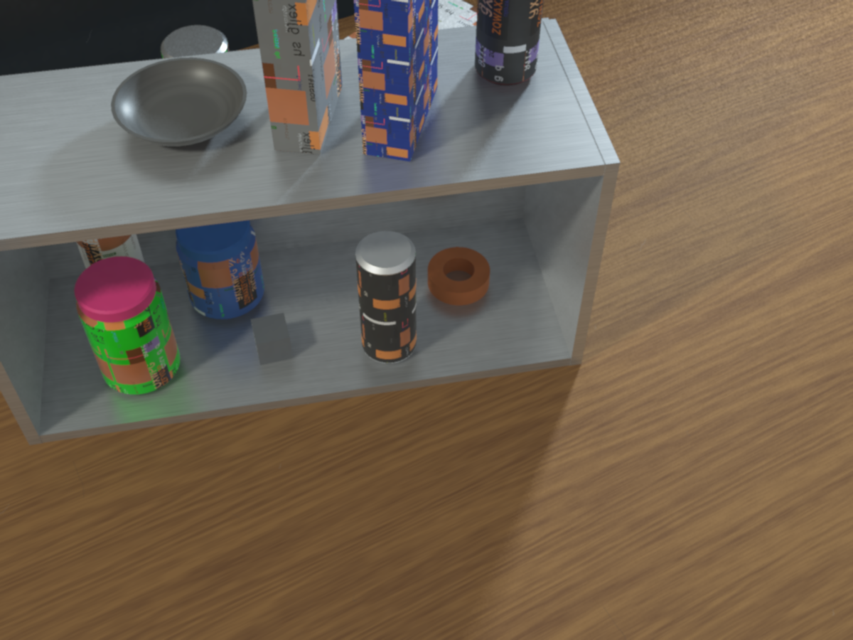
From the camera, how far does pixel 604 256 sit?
3.624 ft

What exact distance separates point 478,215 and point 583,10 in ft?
1.459

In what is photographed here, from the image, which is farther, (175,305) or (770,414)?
(175,305)

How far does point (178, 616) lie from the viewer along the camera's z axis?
846mm

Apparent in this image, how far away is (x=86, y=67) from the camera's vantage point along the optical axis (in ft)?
2.919

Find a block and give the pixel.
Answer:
[271,338]

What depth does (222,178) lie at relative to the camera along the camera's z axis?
0.801m

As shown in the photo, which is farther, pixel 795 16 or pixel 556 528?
pixel 795 16

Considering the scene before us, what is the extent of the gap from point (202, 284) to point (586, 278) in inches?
14.20

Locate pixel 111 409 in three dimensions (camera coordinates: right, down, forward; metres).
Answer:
(-0.292, 0.083, 0.963)

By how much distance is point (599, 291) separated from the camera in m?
1.072

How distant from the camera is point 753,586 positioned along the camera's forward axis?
0.864 metres

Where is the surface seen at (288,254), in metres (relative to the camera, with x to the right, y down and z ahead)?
(-0.144, -0.069, 1.090)

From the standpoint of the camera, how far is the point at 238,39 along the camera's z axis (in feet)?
4.892

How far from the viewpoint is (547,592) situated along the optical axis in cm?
86.0

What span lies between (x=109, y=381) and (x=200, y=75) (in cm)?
29.9

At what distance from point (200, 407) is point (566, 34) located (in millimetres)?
720

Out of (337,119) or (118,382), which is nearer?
(337,119)
